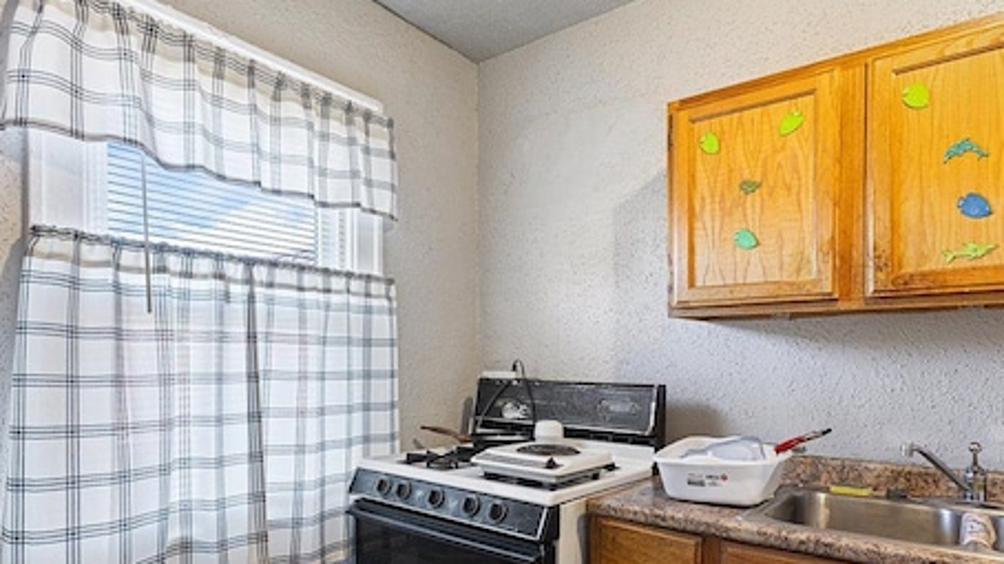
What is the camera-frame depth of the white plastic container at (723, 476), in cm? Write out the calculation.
Opposite edges: (653, 459), (784, 472)
Actual size across the line of sight ~ 34.3 cm
Apparent size = sqrt((784 - 653)**2 + (472 - 459)**2) = 132 px
Focal length ~ 640 px
Distance = focal length * actual size / apparent size = 640 * 34.3 / 132 = 166.3 cm
